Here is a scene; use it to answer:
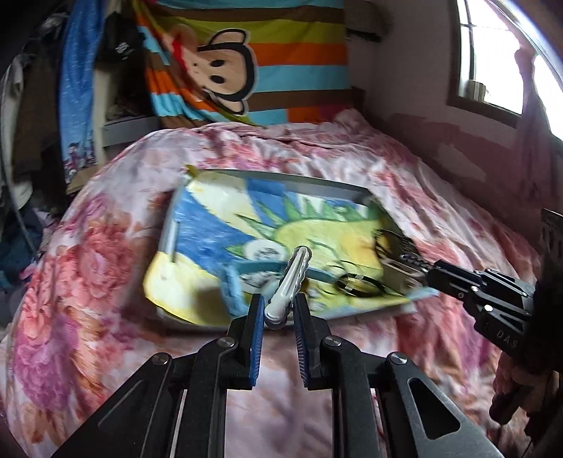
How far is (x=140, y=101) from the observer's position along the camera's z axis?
31.87 inches

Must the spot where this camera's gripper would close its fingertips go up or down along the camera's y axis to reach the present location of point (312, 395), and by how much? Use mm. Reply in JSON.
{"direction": "down", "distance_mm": 98}

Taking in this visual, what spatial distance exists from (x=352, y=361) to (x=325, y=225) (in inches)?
11.36

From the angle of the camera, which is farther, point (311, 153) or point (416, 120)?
point (416, 120)

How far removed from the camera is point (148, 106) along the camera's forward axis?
0.819m

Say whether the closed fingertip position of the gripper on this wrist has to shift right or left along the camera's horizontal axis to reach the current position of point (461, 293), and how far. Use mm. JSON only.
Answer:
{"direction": "right", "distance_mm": 144}

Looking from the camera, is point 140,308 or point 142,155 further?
point 142,155

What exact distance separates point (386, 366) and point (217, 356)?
59 millimetres

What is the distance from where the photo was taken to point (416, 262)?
0.252 metres

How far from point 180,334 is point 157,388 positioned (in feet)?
0.472

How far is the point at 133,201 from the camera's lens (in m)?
0.279

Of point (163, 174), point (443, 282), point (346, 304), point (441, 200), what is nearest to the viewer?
point (443, 282)

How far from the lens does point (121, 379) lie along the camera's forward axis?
0.119 meters

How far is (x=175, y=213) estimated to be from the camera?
25.8 cm

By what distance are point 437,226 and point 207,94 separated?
4.421 ft

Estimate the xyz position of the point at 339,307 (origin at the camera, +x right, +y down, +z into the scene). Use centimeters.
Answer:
(6.4, 6.5, 21.6)

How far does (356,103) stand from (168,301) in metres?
1.946

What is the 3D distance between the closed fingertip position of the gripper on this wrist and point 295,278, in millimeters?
21

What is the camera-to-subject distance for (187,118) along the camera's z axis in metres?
0.950

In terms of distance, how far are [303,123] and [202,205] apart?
53.17 inches

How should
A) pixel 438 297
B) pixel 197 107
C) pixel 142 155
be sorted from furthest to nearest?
pixel 197 107 → pixel 142 155 → pixel 438 297

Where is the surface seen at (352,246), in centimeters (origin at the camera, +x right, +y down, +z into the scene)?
(11.3, 0.1, 31.8)

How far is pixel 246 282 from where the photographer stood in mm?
231

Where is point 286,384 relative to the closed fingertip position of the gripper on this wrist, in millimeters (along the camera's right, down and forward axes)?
(8, 86, 31)

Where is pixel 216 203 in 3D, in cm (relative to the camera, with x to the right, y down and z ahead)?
(-9.3, -6.3, 31.3)

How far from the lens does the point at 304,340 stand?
0.260ft

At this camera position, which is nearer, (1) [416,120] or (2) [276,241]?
(2) [276,241]
